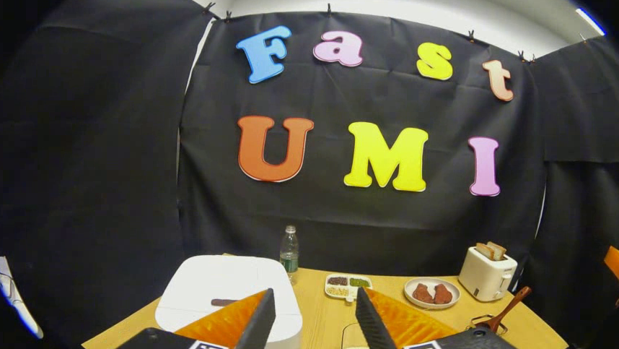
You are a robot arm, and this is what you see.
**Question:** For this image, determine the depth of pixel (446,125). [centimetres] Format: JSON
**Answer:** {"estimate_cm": 83.4}

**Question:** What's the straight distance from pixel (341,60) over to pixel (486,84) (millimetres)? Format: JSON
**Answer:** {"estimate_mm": 690}

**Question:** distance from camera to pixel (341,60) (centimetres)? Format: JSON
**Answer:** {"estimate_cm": 88.8}

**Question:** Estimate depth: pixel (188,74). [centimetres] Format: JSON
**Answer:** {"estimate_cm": 87.0}

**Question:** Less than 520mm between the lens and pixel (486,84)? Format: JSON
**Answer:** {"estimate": false}

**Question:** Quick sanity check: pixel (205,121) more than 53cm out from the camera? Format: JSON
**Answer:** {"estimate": true}

